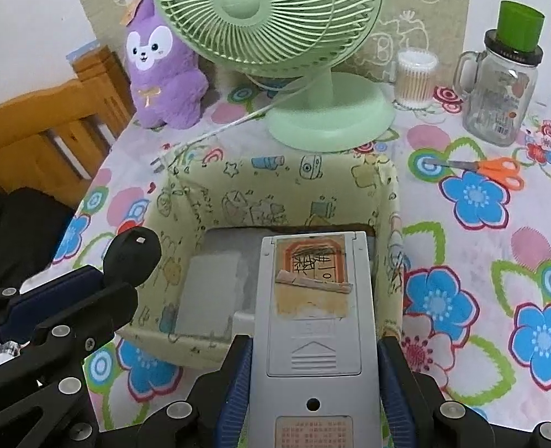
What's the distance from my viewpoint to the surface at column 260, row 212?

Roughly 12.3 in from the viewpoint.

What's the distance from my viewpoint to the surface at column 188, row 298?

Roughly 11.2 in from the viewpoint.

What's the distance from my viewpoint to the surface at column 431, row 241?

Roughly 12.1 in from the viewpoint.

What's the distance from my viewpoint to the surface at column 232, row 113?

Roughly 19.7 in from the viewpoint.

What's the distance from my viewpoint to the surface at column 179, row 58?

Roughly 16.9 in from the viewpoint.

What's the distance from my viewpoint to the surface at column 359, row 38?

Roughly 10.4 in from the viewpoint.

